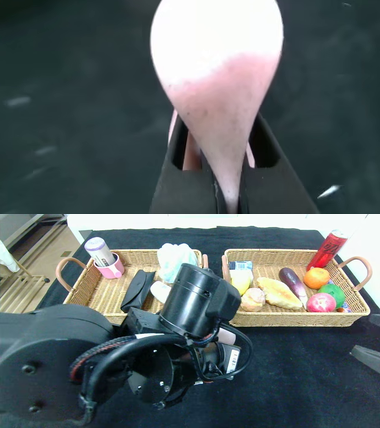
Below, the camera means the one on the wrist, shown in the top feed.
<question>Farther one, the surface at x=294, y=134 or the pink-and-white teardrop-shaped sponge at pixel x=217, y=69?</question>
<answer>The surface at x=294, y=134 is more distant.</answer>
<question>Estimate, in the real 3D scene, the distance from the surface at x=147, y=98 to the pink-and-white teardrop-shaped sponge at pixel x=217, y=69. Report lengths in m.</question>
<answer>0.131 m or so.</answer>
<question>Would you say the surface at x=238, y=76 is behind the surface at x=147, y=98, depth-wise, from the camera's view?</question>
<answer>No.</answer>
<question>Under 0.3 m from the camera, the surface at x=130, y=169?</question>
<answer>Yes.</answer>
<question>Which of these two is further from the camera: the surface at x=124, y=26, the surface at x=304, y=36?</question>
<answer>Looks like the surface at x=304, y=36.</answer>
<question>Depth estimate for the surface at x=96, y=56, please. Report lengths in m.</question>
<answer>It's roughly 0.187 m from the lens.</answer>
